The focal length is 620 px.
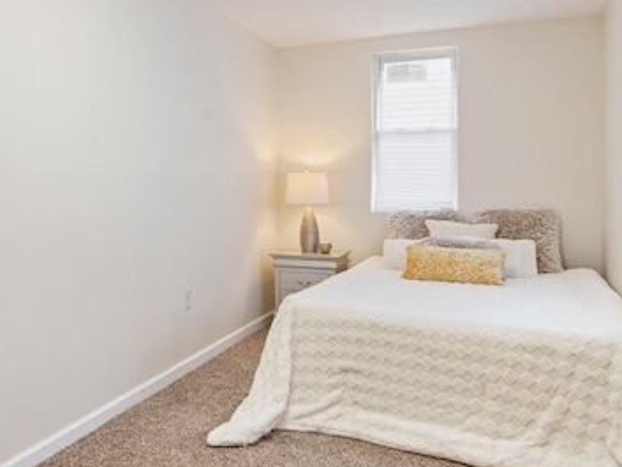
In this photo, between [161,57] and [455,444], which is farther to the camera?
[161,57]

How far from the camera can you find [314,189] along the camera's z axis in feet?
15.3

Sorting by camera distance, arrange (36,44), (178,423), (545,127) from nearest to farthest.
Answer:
(36,44)
(178,423)
(545,127)

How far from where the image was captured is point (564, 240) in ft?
14.8

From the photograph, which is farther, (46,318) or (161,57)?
(161,57)

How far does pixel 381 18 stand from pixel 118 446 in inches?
122

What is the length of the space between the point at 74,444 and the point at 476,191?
10.6 feet

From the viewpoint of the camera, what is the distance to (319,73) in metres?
4.86

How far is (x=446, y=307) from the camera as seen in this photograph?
119 inches

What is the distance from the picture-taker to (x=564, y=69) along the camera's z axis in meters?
4.44

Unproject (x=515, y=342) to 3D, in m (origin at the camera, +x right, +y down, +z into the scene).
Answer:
(0.80, 0.43, 2.69)

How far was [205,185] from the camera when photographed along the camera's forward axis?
12.4 ft

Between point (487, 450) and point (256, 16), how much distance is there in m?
2.84

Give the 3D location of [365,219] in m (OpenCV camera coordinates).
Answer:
(0.40, -0.12, 4.87)

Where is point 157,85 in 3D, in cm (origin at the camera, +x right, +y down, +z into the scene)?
(-82, -79, 320)

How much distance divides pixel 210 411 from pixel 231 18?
250 cm

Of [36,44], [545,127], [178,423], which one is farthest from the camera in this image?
[545,127]

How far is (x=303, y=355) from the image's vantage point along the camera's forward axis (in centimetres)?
296

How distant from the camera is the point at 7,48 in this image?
215 centimetres

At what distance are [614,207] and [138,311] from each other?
279cm

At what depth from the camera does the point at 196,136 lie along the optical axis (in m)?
3.64

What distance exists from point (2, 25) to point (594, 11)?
372 cm

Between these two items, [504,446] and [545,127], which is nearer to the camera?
[504,446]
